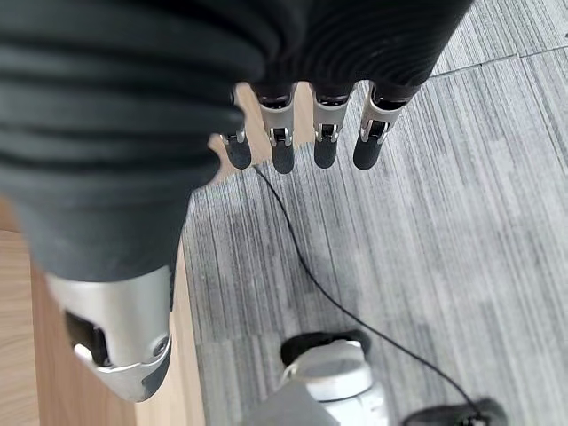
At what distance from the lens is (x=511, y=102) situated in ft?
1.869

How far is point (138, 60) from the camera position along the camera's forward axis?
0.081m

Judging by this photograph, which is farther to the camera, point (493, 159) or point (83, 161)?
point (493, 159)

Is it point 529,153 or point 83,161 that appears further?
point 529,153

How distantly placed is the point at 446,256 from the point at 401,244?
86 mm

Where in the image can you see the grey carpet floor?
(426, 214)

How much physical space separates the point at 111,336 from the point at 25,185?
7.4 cm

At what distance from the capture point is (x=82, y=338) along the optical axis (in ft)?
0.396

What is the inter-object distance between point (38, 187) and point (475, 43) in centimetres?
83.6

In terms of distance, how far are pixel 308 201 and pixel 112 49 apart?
21.89 inches

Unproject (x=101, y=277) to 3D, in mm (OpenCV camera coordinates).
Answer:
(-65, 19, 107)

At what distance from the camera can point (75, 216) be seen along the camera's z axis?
0.089 metres

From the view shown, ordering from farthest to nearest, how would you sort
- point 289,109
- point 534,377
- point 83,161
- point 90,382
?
point 90,382, point 534,377, point 289,109, point 83,161

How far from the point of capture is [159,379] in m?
0.159

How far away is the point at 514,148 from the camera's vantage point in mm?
557

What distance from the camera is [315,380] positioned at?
29.3cm

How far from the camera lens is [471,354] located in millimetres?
525

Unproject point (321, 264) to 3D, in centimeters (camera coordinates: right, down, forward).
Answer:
(11.3, 7.9, 60.5)
